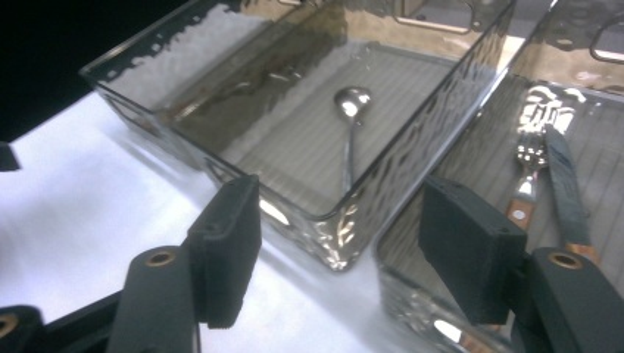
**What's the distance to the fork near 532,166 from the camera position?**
approx. 23.7 centimetres

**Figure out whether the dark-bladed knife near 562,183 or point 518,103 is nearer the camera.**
the dark-bladed knife near 562,183

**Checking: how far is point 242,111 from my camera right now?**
approx. 28.7 centimetres

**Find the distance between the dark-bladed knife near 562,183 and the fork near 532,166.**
approx. 2.2 centimetres

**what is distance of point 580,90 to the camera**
approx. 27.6 centimetres

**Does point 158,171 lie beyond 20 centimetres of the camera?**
yes

